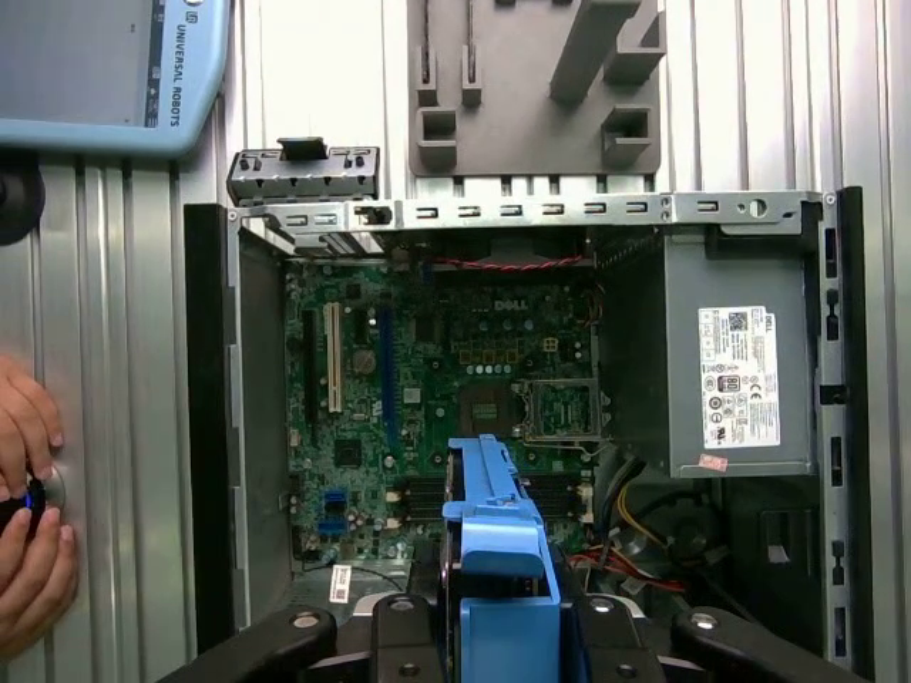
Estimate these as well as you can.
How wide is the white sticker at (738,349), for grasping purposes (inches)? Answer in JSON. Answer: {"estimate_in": 1.6}
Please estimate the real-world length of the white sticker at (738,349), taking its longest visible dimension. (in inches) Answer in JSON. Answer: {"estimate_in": 3.0}
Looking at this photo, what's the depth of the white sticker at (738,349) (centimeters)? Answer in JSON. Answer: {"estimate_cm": 30.9}
